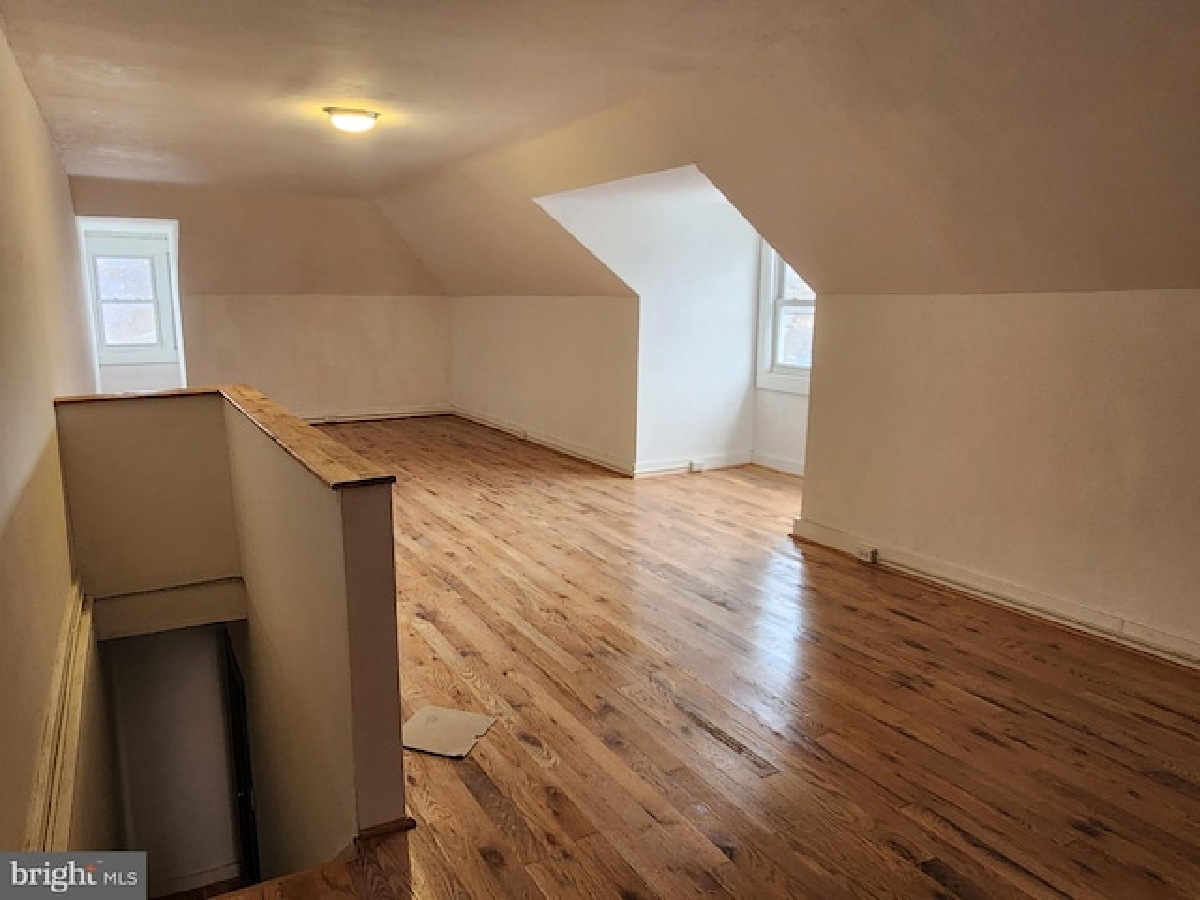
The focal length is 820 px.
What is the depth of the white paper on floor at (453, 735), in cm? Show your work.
Edges: (403, 723), (480, 739)
Real size: about 24.4 cm
Size in the image = sqrt((480 - 403)^2 + (739 - 723)^2) = 79 px
Depth = focal length * real size / size in the image = 820 * 24.4 / 79 = 253.3 cm
